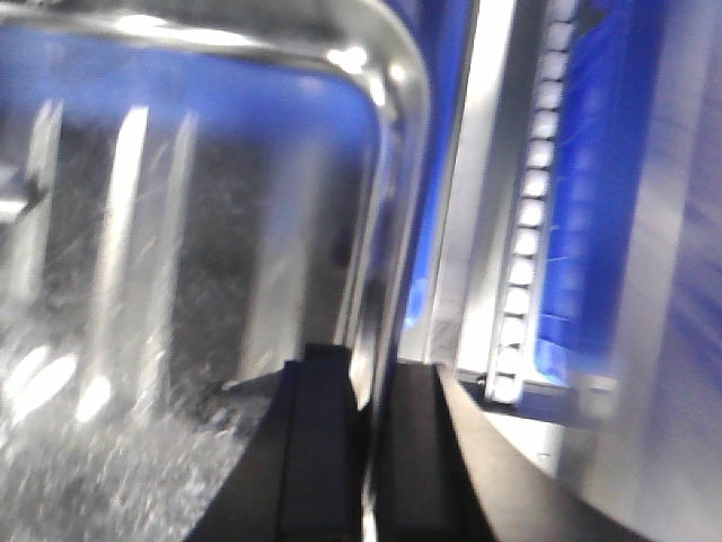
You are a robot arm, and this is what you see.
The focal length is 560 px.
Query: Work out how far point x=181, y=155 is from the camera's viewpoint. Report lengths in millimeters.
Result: Point x=181, y=155 sits about 228 millimeters away.
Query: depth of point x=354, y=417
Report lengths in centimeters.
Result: 10.5 centimeters or so.
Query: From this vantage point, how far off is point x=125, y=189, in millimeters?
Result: Around 229 millimeters.
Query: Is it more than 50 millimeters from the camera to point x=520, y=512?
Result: Yes
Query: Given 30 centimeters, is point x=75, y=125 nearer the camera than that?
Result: Yes
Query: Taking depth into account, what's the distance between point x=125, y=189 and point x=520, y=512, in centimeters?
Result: Roughly 20.6 centimeters.
